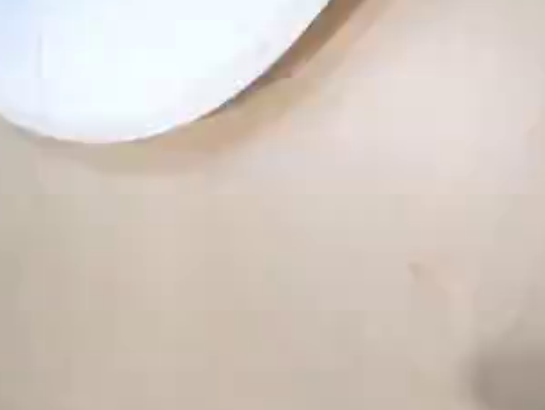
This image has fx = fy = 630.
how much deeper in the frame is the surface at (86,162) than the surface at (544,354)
4.1 cm
